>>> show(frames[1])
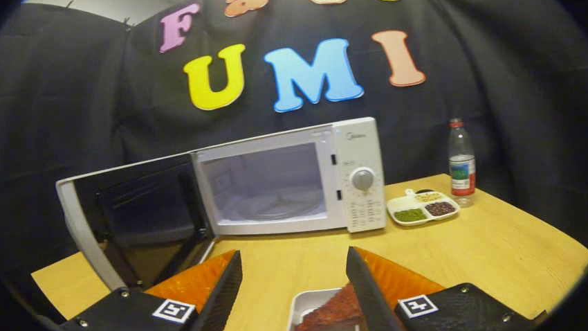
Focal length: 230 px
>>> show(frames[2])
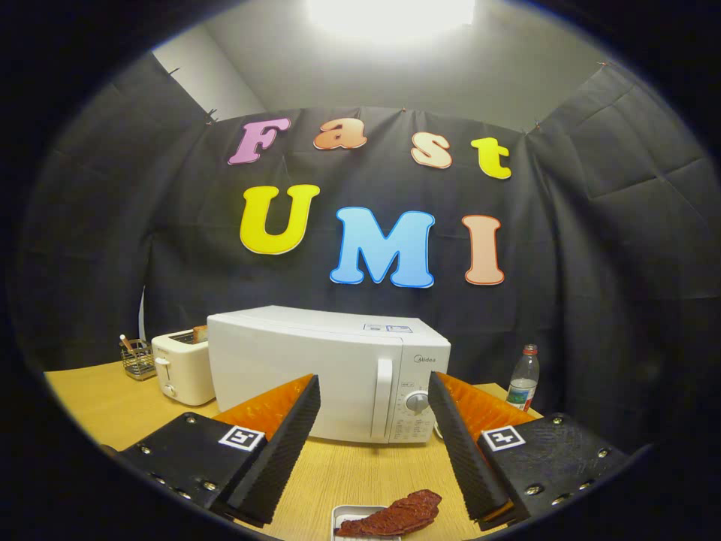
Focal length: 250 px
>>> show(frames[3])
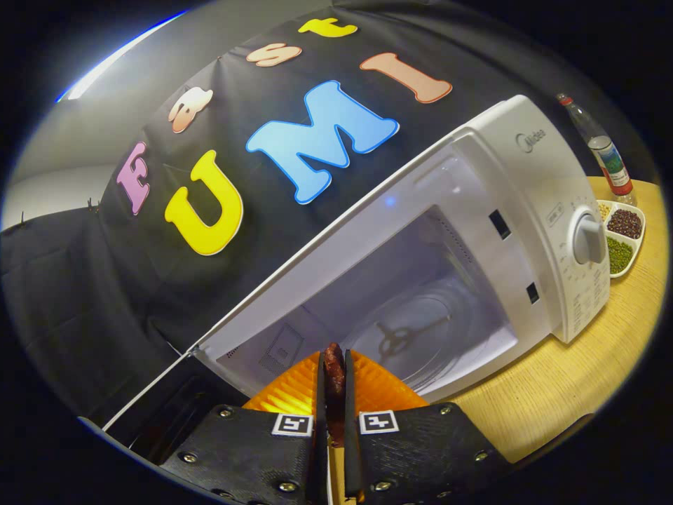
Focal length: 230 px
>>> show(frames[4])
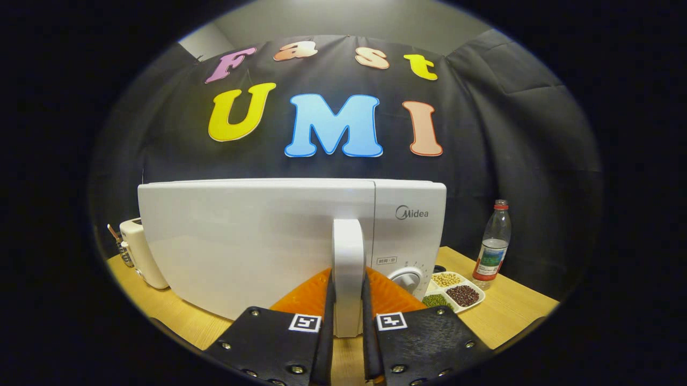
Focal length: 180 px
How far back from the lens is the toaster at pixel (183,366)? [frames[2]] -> 340 millimeters or so.
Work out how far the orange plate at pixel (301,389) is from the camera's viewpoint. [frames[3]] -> Maybe 87 millimeters.
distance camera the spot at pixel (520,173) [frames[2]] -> Maybe 844 millimeters.
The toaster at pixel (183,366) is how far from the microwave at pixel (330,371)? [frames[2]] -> Straight line: 298 millimeters.
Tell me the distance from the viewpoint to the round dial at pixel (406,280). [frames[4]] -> Close to 136 millimeters.
